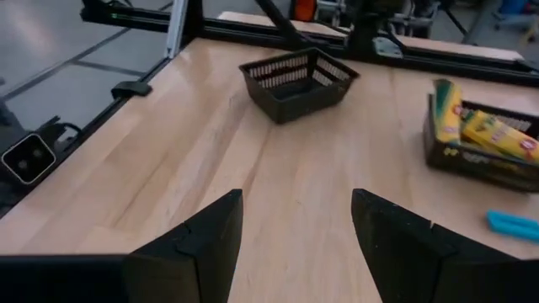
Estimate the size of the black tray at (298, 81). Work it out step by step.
True size ≈ 16.0 cm
Edge pixels: (251, 97), (348, 67)
Size in the image = √((348 - 251)² + (97 - 67)²) = 102 px
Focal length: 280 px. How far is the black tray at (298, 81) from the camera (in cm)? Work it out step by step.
Distance = focal length × true size / size in the image = 280 × 16.0 / 102 = 43.9 cm
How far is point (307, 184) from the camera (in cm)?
32.6
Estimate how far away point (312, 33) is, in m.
0.617
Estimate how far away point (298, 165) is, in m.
0.348
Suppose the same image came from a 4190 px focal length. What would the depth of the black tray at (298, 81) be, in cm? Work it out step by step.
Distance = focal length × true size / size in the image = 4190 × 16.0 / 102 = 657.3 cm
